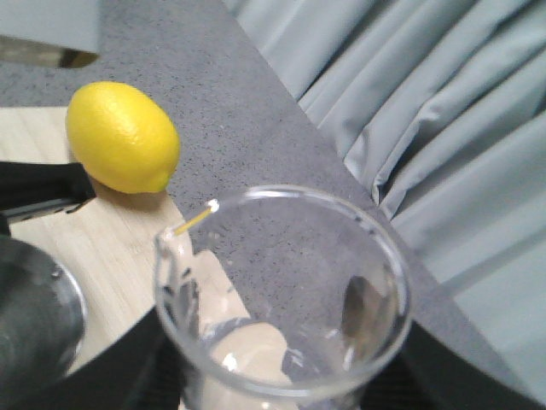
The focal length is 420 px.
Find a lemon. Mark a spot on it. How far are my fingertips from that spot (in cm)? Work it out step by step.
Where the fingertips would meet: at (278, 309), depth ~ 11.7 cm
Lemon: at (124, 138), depth ~ 26.5 cm
Forward = object depth - fingertip depth = 26.5 - 11.7 = 14.8 cm
Right of the fingertips ~ -9.7 cm
Down from the fingertips ~ -6.8 cm
Straight-line distance = sqrt(forward**2 + right**2 + down**2) = sqrt(14.8**2 + (-9.7)**2 + (-6.8)**2) = 19.0 cm
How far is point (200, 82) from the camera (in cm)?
50.7
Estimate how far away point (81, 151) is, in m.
0.273
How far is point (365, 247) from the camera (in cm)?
9.2
